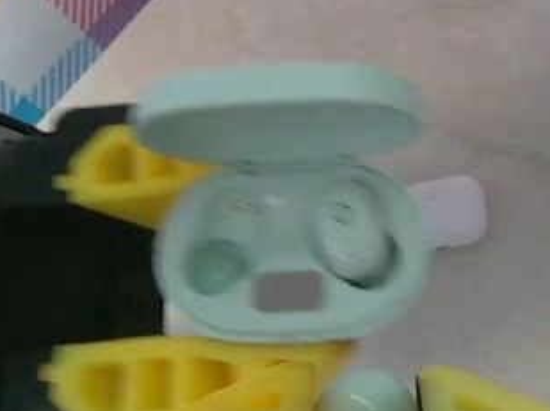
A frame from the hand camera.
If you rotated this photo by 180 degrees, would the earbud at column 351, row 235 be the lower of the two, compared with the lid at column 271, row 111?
no
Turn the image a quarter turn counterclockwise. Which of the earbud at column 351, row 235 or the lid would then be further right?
the earbud
